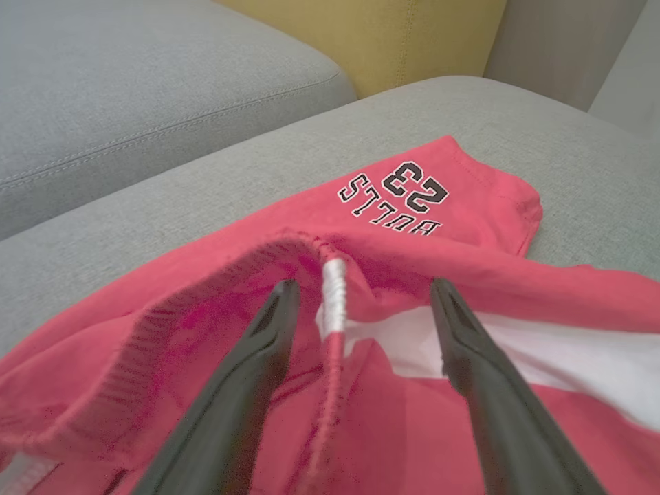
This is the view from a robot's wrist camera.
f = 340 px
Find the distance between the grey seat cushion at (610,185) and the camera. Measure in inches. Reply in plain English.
The z-distance from the camera to the grey seat cushion at (610,185) is 10.5 inches.
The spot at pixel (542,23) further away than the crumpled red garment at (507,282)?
yes
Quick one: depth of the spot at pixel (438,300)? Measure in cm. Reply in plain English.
Seen from the camera, the spot at pixel (438,300) lies at a depth of 9.2 centimeters.
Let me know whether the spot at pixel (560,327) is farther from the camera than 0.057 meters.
yes
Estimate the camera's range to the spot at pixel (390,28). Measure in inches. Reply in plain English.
Seen from the camera, the spot at pixel (390,28) lies at a depth of 20.3 inches.
